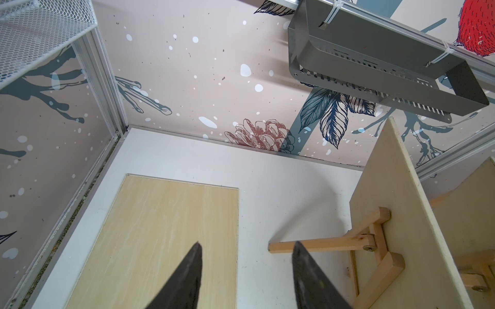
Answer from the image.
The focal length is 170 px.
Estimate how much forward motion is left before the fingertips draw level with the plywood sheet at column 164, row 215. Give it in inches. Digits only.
9.7
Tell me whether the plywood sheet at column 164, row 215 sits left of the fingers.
yes
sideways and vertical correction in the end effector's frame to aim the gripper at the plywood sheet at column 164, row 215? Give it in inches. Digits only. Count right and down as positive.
-7.8, 9.0
